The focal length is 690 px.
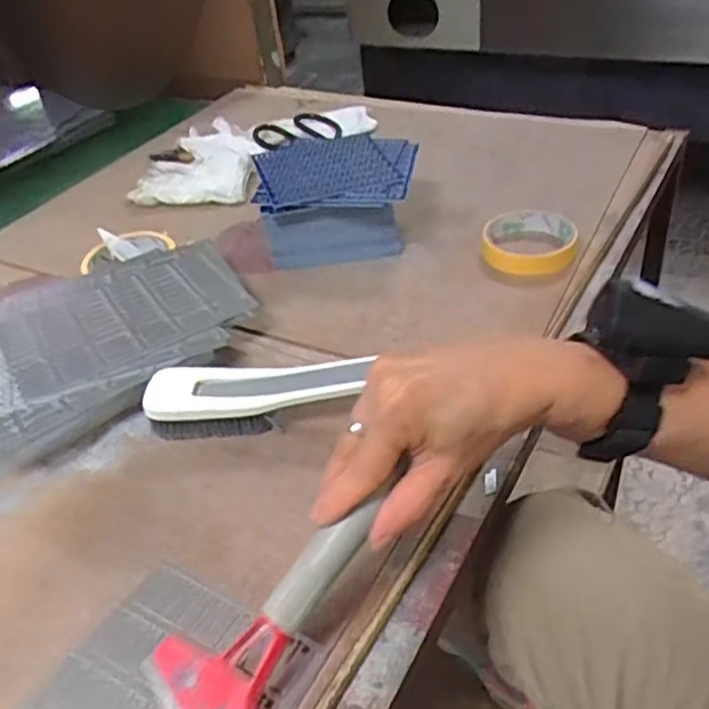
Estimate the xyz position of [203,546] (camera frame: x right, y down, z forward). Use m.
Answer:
(-0.094, 0.120, 0.429)

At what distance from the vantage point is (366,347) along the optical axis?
57.5 centimetres

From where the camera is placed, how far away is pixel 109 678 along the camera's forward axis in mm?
368

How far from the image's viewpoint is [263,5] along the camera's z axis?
104.7 centimetres

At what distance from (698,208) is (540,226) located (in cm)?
123.2

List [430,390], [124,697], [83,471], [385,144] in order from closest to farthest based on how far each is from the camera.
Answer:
[430,390], [124,697], [83,471], [385,144]

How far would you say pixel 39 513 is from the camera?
457mm

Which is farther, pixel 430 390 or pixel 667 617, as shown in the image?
pixel 667 617

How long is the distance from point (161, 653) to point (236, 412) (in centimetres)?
16.9

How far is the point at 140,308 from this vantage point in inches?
22.89

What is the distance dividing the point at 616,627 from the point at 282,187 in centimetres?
47.3

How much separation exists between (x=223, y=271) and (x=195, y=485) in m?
0.23

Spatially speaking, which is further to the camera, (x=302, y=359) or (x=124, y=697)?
(x=302, y=359)

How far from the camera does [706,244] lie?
1784mm

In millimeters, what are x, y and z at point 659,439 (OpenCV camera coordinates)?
(164, 46, 370)

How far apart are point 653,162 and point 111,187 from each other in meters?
0.66

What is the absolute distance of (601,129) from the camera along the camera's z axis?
2.952 feet

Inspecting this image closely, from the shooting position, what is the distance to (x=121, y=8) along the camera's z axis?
52.96 inches

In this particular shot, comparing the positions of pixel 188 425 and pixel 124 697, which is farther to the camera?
pixel 188 425

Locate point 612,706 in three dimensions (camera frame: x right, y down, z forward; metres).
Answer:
(0.162, 0.220, 0.432)

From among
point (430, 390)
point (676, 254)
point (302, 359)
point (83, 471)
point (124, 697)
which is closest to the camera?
point (430, 390)

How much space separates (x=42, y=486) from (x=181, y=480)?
0.323ft

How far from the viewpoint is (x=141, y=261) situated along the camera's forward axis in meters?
0.66
